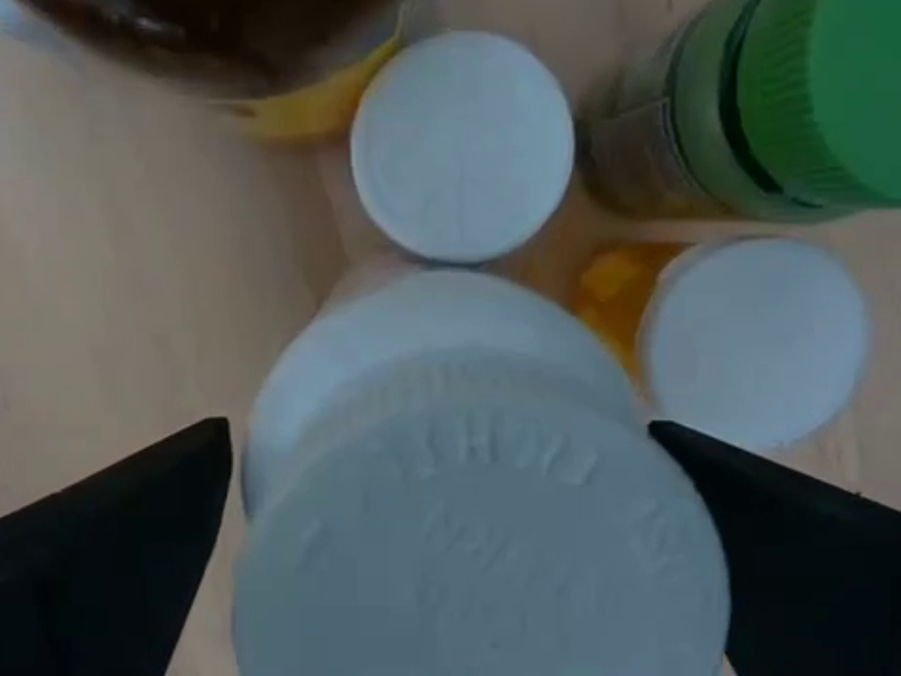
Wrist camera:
If the wrist camera were aimed at the white-capped bottle at pixel (485, 551), which way should it pan to aim at the green cap at pixel (864, 95), right or left?
Right
Moving straight at a fixed speed, which of the green cap at pixel (864, 95) or the white-capped bottle at pixel (485, 551) would take the camera fewer seconds to touch?
The white-capped bottle
If the two objects were slid sideways until they lined up along the camera's line of sight, which would block the other from view, the white-capped bottle at pixel (485, 551) or the green cap at pixel (864, 95)?
The white-capped bottle
If the arm must stay on the far side of the green cap at pixel (864, 95) from the white-capped bottle at pixel (485, 551), which side of the green cap at pixel (864, 95) should it be on, left or right?
Right
